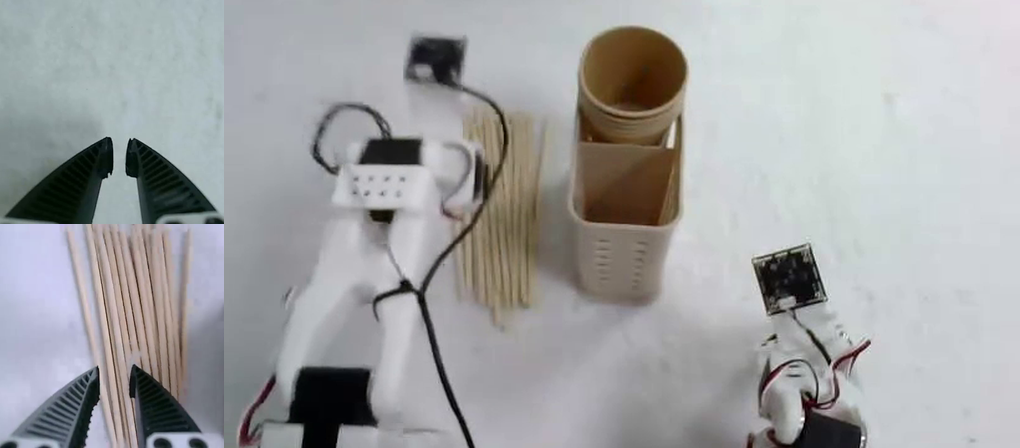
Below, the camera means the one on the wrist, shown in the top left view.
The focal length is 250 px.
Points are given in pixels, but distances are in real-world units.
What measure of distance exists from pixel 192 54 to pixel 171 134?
7.1 centimetres

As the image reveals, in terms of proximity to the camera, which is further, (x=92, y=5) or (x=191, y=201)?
(x=92, y=5)

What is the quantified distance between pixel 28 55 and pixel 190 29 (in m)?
0.133

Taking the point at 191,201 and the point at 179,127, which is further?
the point at 179,127

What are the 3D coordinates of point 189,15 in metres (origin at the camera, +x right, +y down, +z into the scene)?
(0.066, -0.083, 0.213)

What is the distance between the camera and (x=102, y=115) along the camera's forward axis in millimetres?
182

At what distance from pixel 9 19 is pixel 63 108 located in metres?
0.068

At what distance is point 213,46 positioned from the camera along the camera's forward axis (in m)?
0.216

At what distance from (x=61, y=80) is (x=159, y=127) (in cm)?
8.3

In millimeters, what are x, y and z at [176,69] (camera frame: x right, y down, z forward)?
(53, -36, 204)

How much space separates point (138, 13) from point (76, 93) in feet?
0.273

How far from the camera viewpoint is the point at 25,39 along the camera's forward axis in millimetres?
173

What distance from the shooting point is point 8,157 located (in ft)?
0.528

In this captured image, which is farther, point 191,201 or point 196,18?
point 196,18

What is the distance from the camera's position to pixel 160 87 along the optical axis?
0.198 meters

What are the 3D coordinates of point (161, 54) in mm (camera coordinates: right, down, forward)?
(40, -47, 201)

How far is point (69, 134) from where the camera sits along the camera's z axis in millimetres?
173

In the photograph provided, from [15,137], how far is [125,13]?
0.400ft

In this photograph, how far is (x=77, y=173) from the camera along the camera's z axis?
0.107 metres

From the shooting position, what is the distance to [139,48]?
0.196 metres

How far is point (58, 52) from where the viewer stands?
178 mm
